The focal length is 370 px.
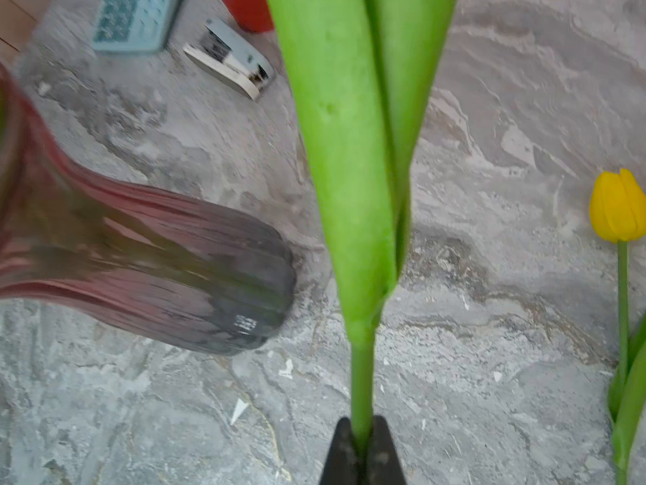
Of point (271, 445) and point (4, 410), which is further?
point (4, 410)

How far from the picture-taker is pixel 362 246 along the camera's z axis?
0.069 meters

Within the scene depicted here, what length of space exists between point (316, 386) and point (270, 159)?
19.7 cm

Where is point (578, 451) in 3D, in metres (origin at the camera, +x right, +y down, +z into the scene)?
(0.157, 0.119, 0.217)

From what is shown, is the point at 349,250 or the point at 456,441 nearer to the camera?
the point at 349,250

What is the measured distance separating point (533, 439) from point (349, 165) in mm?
247

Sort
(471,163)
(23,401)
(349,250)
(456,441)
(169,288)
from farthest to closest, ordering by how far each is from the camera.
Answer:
(23,401)
(471,163)
(456,441)
(169,288)
(349,250)

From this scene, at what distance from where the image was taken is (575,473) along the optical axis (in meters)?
0.216

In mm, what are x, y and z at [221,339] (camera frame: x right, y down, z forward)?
(-67, 60, 264)

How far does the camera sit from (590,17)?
27.9 cm

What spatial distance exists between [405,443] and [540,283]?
0.457 ft

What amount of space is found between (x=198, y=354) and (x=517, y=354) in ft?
0.845

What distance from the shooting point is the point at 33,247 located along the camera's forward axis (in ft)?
0.481

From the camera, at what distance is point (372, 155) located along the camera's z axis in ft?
0.200

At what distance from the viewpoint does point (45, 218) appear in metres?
0.147

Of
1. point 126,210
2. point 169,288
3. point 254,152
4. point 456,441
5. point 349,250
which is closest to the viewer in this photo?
point 349,250

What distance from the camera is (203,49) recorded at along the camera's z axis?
42.1 centimetres

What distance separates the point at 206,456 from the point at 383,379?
0.504ft

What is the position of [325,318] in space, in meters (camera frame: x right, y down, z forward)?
(0.003, 0.056, 0.303)

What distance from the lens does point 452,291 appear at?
27.0 cm

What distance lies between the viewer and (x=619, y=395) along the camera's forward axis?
0.209m

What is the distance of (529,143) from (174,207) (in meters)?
0.256

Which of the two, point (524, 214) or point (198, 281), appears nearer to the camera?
point (198, 281)
